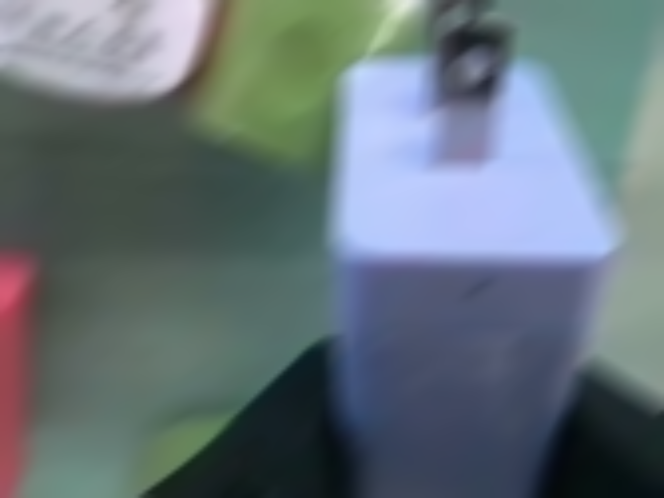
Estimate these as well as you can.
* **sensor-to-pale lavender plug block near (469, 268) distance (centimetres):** 6.5
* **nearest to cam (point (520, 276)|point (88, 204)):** point (520, 276)
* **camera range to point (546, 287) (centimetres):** 6.6
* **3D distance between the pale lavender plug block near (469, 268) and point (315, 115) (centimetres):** 4.4
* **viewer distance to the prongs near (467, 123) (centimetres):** 7.4
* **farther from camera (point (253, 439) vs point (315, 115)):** point (315, 115)
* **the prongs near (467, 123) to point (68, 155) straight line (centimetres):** 7.8
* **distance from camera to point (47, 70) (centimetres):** 9.0
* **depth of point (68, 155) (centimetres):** 12.3
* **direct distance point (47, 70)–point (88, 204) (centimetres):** 3.9
